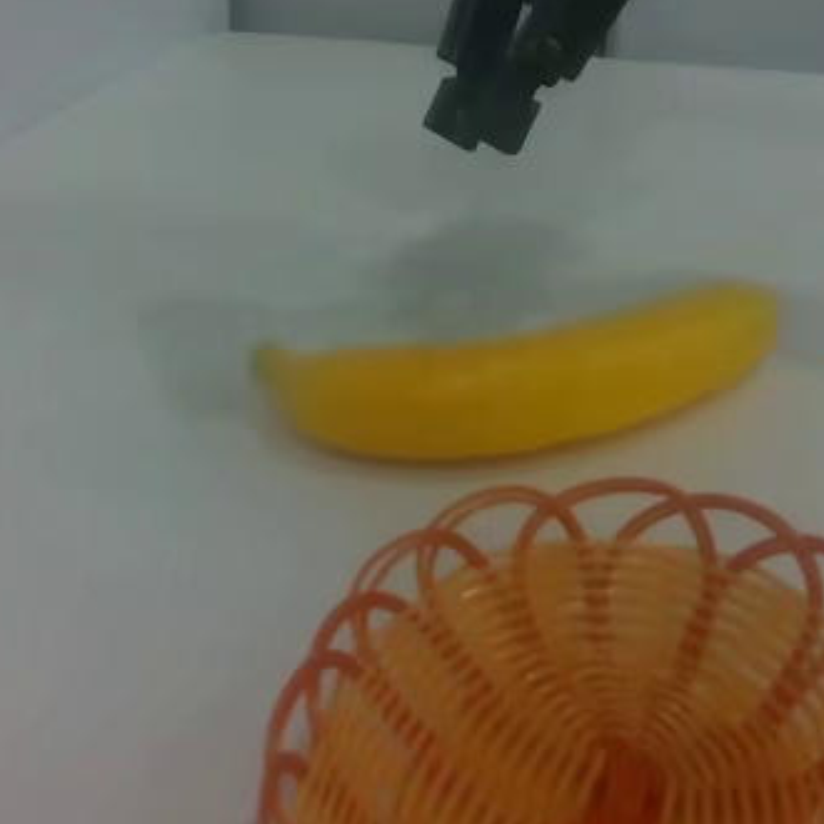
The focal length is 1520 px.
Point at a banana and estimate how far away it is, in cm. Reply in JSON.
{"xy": [593, 378], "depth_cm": 47.8}
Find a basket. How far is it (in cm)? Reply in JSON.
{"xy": [565, 715], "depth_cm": 34.1}
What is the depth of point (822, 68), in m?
0.889
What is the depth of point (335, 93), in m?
0.856
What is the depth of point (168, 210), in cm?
69.3
